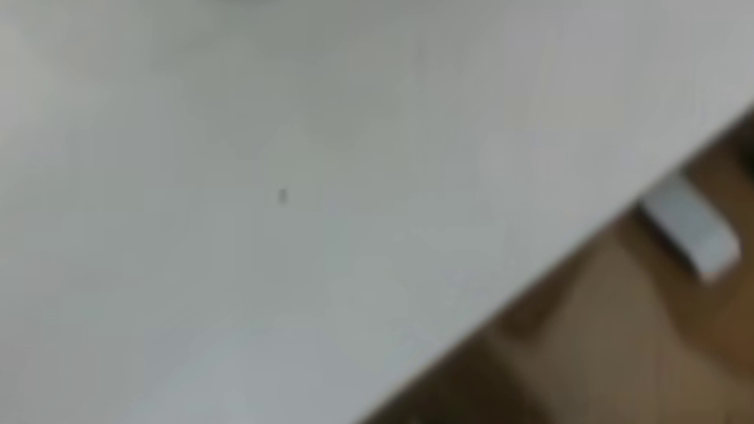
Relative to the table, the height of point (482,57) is 0.0 centimetres.
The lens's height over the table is 42.4 centimetres.
